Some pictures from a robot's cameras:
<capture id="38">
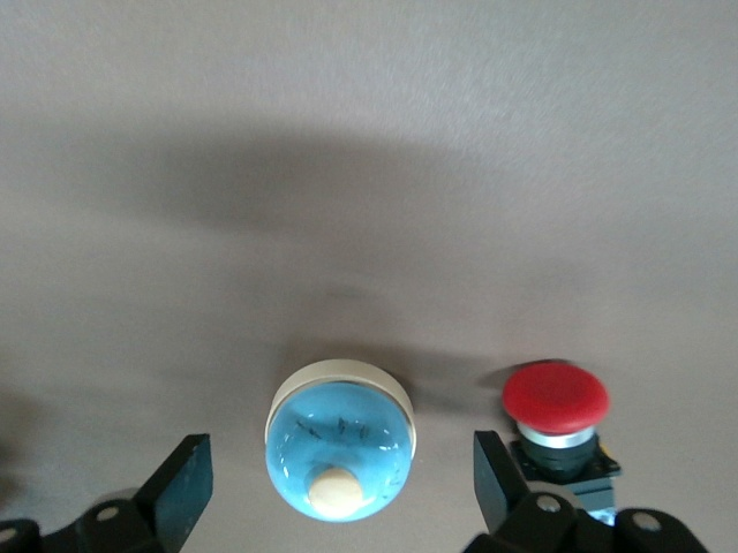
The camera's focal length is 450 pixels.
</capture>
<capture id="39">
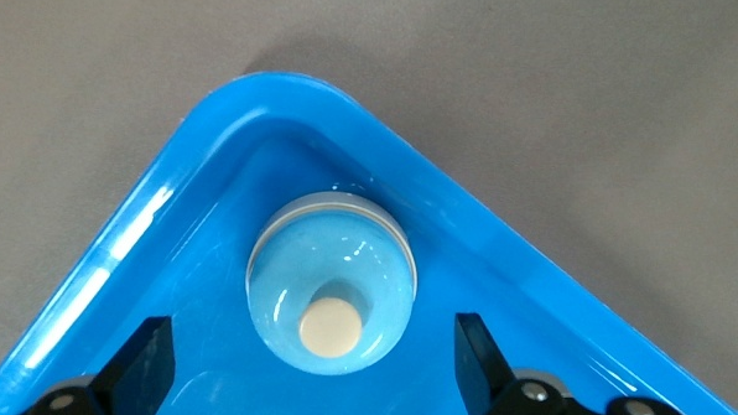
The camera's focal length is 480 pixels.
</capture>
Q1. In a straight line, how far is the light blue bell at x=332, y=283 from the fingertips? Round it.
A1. 2 cm

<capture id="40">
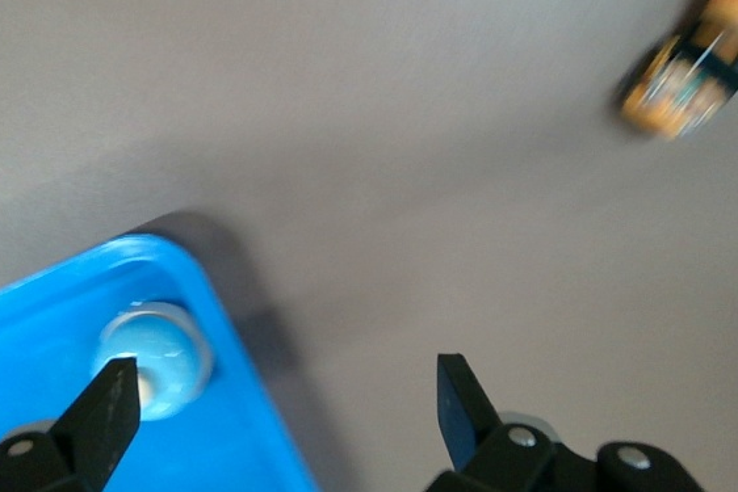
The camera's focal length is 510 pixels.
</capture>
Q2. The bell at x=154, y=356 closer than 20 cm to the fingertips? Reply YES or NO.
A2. YES

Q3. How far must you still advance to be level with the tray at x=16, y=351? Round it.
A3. 14 cm

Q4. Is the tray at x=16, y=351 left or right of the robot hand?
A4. left

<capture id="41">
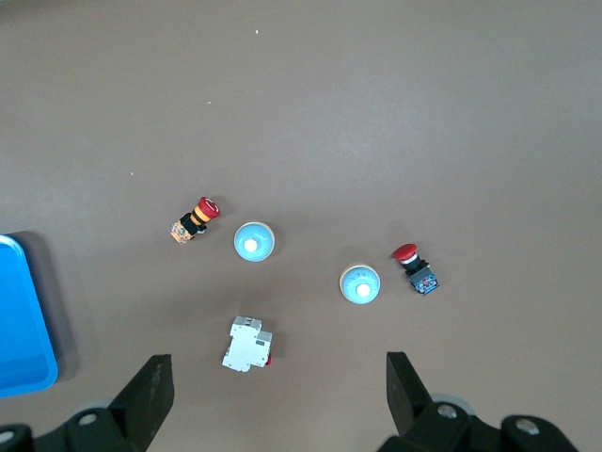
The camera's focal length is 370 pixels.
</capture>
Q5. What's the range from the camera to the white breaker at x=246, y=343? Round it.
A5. 58 cm

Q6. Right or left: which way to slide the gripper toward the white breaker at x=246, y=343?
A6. left

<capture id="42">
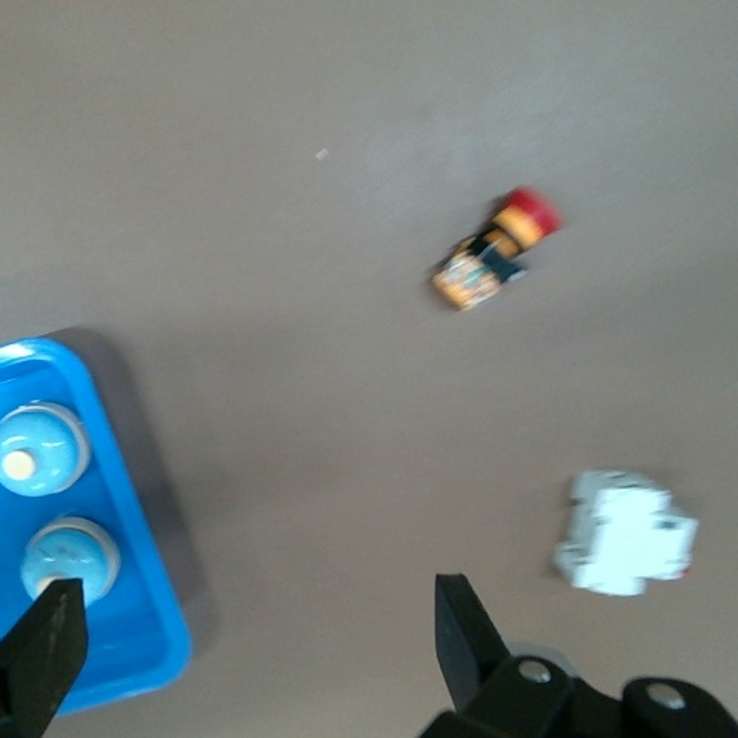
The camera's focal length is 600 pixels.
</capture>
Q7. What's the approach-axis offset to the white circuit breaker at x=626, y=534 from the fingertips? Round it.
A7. 22 cm

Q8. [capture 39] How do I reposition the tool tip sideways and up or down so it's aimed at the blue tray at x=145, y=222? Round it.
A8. left by 5 cm, up by 4 cm

